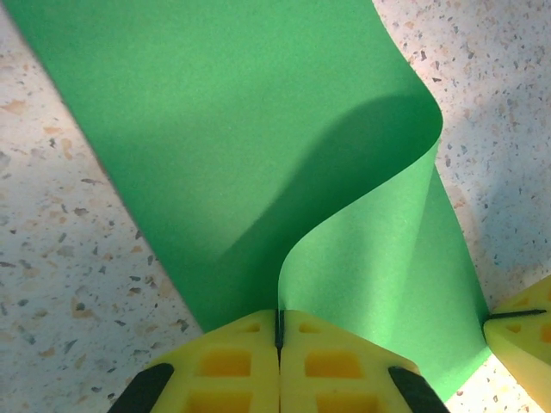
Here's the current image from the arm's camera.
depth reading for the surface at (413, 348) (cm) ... 12
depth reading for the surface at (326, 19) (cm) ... 10
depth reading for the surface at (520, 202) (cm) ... 14
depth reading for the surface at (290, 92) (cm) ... 10
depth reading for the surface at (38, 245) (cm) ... 8
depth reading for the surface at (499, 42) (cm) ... 13
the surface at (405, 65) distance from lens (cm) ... 11
